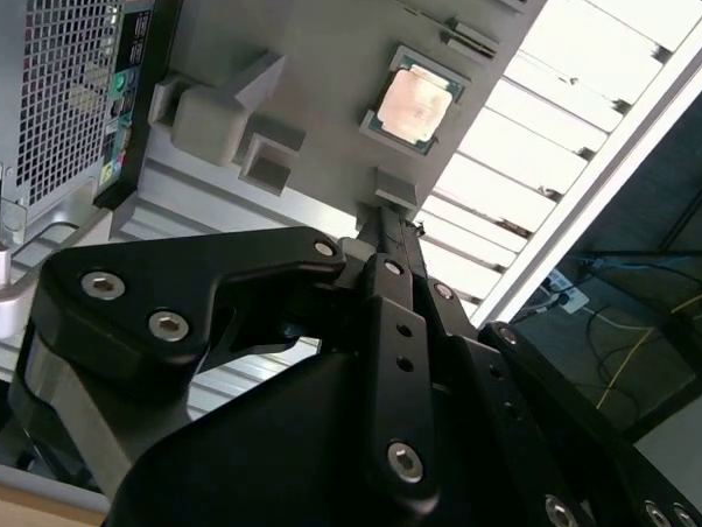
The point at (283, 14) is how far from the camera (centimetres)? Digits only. 30.5
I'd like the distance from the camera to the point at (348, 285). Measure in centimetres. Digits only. 11.2
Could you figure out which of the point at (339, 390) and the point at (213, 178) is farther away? point at (213, 178)
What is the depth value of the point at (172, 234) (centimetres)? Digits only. 41.1
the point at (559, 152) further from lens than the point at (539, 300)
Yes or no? No.
